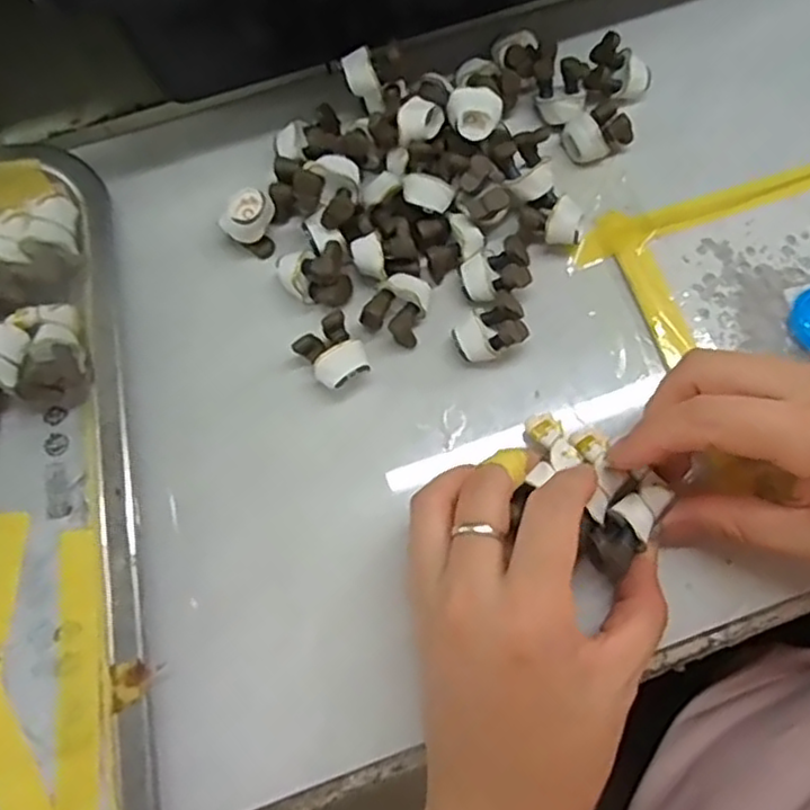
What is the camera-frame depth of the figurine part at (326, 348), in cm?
30.8
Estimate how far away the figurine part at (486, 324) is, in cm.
31.1
